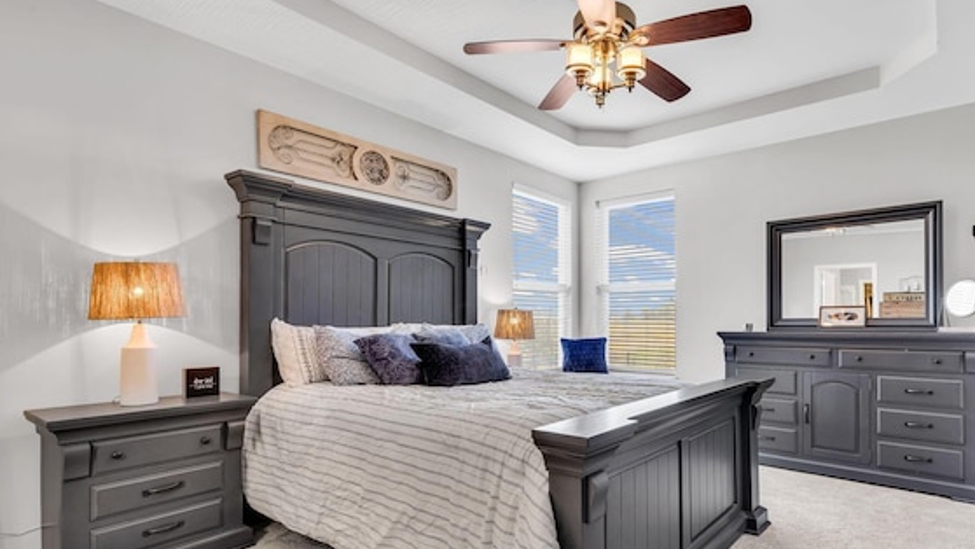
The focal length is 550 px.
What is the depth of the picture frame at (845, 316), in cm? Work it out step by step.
Edges: (819, 316), (866, 316)
Real size ≈ 35.8 cm
Size in the image = 866 − 819 = 47 px
Depth = focal length × real size ÷ size in the image = 550 × 35.8 ÷ 47 = 418.9 cm
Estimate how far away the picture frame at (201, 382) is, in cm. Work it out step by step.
Edges: (182, 382), (220, 382)
Real size ≈ 18.4 cm
Size in the image = 220 − 182 = 38 px
Depth = focal length × real size ÷ size in the image = 550 × 18.4 ÷ 38 = 266.3 cm
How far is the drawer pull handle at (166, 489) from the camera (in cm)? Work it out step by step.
Edges: (141, 493), (185, 483)
Real size ≈ 19.7 cm
Size in the image = √((185 − 141)² + (493 − 483)²) = 45 px
Depth = focal length × real size ÷ size in the image = 550 × 19.7 ÷ 45 = 240.8 cm
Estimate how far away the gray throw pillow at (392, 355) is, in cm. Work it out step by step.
Edges: (355, 340), (421, 382)
Real size ≈ 42.3 cm
Size in the image = √((421 − 355)² + (382 − 340)²) = 78 px
Depth = focal length × real size ÷ size in the image = 550 × 42.3 ÷ 78 = 298.3 cm
